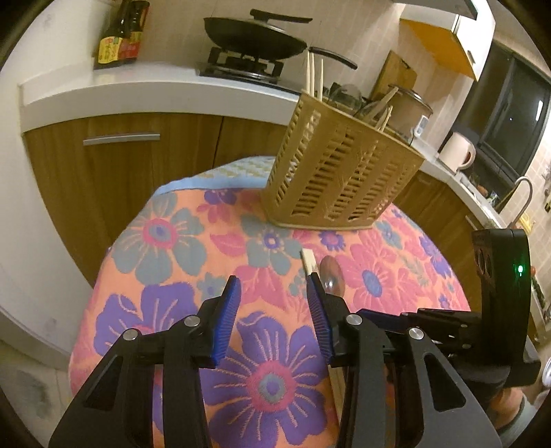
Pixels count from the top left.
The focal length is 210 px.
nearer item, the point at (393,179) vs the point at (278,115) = point at (393,179)
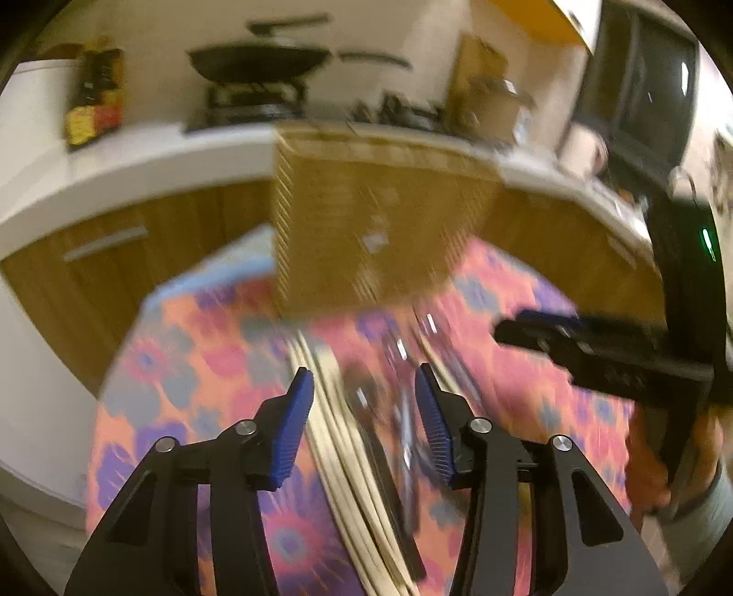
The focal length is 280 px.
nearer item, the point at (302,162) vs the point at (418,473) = point at (302,162)
